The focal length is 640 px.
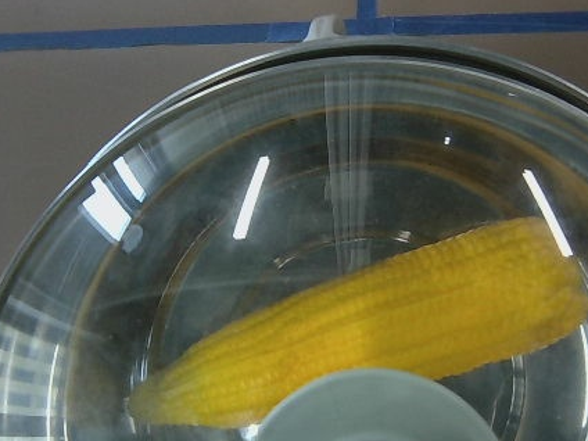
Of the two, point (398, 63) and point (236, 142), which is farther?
point (236, 142)

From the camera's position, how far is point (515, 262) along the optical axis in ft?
0.731

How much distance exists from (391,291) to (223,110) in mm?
87

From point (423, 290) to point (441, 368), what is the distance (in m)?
0.029

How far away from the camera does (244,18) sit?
1.099 ft

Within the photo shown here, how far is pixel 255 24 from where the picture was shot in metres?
0.334

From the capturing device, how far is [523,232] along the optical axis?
0.226m

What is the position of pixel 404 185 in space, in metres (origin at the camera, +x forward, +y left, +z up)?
(0.239, -0.041, 0.013)

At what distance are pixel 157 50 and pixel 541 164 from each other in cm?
21.4

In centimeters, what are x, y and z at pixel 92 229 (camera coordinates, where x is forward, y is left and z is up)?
(21.9, 6.8, -0.3)

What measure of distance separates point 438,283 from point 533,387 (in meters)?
0.068

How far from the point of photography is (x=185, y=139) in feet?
0.702

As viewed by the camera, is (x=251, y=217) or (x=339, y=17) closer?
(x=251, y=217)

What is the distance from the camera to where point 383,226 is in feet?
0.833

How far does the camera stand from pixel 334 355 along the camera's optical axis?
22.9 cm

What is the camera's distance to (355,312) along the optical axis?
0.231 meters

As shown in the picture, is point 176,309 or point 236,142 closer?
point 236,142

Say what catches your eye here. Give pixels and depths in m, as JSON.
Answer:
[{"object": "corn", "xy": [376, 322], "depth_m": 0.228}]
